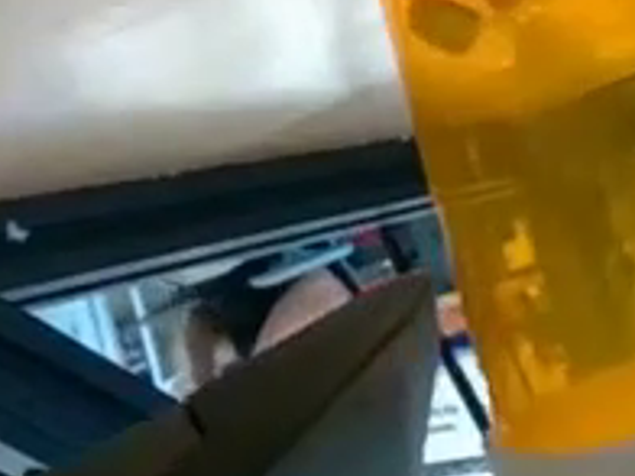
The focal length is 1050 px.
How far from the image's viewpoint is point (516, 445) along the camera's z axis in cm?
9.0

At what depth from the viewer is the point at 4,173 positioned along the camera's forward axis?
0.236 m

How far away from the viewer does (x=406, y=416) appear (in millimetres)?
95

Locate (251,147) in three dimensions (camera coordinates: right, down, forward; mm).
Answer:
(-16, -25, 298)

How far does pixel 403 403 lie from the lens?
0.312 feet

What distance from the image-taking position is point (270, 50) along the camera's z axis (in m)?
0.186

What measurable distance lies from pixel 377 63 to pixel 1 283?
0.312 feet

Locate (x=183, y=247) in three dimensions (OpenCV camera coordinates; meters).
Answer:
(-0.031, 0.002, 0.283)

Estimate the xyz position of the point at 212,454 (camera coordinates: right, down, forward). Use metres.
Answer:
(-0.006, 0.013, 0.071)

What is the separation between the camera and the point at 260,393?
7.9 cm

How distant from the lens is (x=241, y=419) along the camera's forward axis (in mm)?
75

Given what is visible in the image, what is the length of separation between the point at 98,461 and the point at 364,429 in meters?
0.021

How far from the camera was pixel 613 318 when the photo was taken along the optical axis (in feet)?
0.269

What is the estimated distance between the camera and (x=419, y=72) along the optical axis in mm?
95
